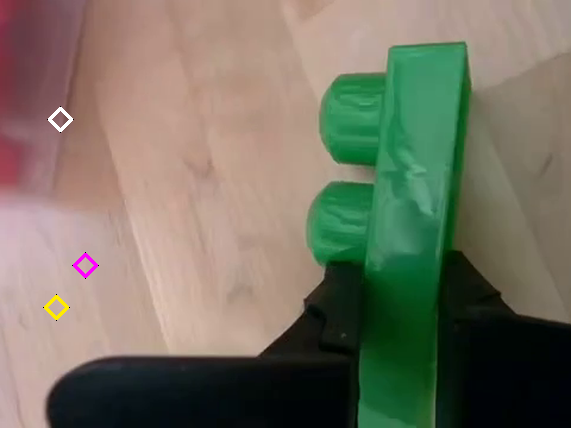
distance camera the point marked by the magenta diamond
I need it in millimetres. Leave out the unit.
156
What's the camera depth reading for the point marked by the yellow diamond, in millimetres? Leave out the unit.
162
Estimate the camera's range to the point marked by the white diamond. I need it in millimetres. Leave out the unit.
160
